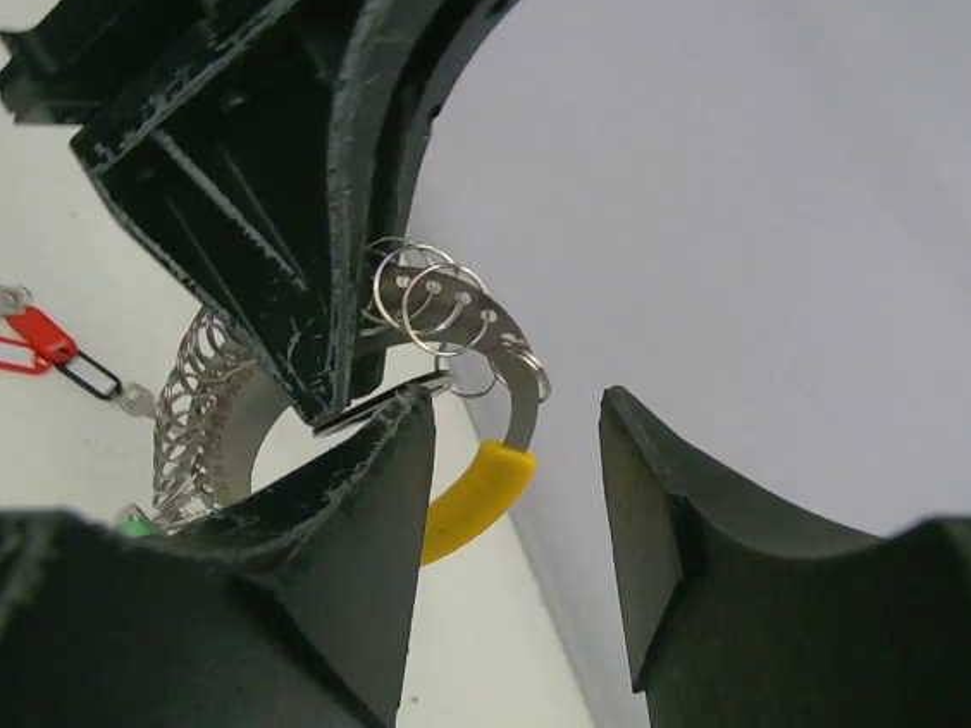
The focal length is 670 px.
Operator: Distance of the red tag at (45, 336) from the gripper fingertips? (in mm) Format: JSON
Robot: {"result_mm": 429}
